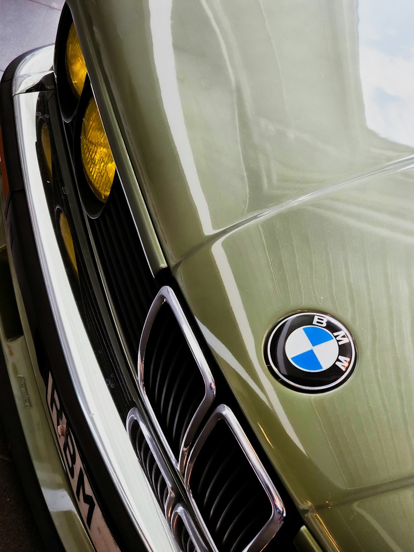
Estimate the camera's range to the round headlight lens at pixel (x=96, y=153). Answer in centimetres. 91.3
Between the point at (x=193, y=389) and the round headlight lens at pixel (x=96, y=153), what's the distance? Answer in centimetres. 31.1
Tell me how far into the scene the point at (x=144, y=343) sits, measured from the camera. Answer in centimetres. 81.8
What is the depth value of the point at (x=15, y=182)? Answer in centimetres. 97.0
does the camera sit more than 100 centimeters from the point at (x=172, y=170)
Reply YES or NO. NO.
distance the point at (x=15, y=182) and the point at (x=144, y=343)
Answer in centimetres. 29.6
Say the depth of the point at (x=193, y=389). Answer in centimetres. 78.6
